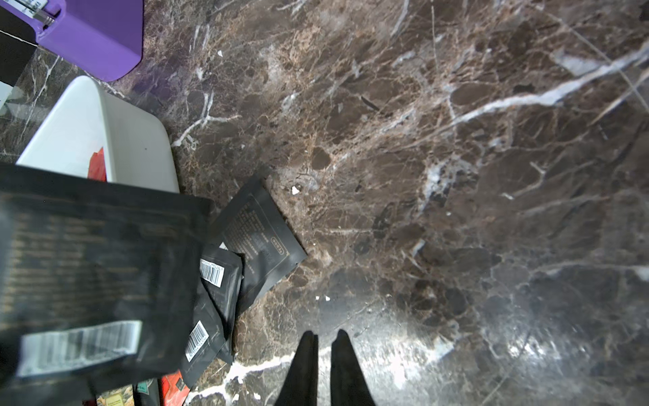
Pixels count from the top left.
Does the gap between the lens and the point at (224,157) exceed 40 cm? No
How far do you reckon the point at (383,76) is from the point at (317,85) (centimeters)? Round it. 5 cm
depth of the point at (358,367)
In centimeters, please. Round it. 7 cm
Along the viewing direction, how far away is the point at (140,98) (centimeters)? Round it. 28 cm
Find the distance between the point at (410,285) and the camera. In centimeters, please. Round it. 14 cm
